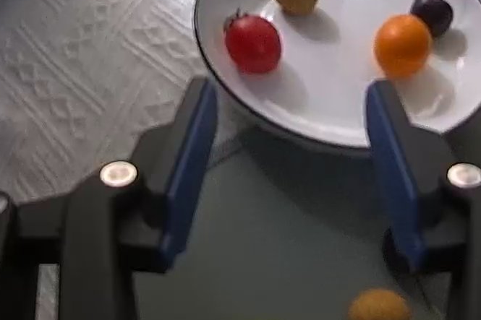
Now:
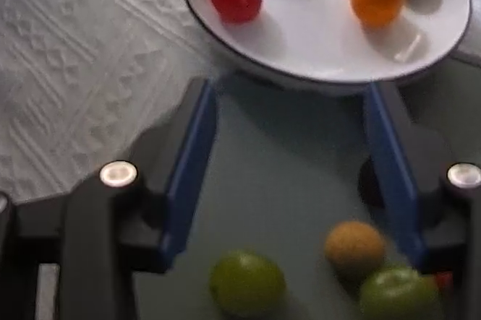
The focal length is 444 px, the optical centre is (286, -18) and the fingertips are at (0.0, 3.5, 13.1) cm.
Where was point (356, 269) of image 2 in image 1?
out of view
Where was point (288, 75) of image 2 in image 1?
[311, 140]
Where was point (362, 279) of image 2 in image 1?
out of view
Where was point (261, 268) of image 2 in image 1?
out of view
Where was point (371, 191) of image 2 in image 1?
[392, 247]
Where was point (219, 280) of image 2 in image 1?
out of view
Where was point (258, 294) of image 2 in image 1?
out of view
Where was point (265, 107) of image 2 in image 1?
[287, 169]
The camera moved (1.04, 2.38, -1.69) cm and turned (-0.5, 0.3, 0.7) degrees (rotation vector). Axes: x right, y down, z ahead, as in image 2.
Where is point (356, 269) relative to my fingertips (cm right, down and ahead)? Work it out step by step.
In image 1: out of view, so can't triangulate
Depth ≈ 14.7 cm
Right of the camera ≈ 2.8 cm
Down from the camera ≈ 11.3 cm
From the fingertips = (right, down, depth) − fingertips = (2.8, 11.3, 14.7) − (0.0, 3.5, 13.1) = (2.8, 7.8, 1.6) cm
If I closed now, would that point be between the fingertips? no
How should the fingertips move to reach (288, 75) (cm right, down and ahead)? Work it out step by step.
In image 1: (311, 140)
Lens distortion: too large to triangulate
Depth ≈ 19.9 cm
Right of the camera = (x − centre x) × depth ÷ focal length = (288 − 286) × 19.9 ÷ 444 = 0.1 cm
Down from the camera = (y − centre y) × depth ÷ focal length = (75 − (-18)) × 19.9 ÷ 444 = 4.2 cm
From the fingertips = (right, down, depth) − fingertips = (0.1, 4.2, 19.9) − (0.0, 3.5, 13.1) = (0.1, 0.7, 6.8) cm
If I closed now, would that point be between the fingertips? no
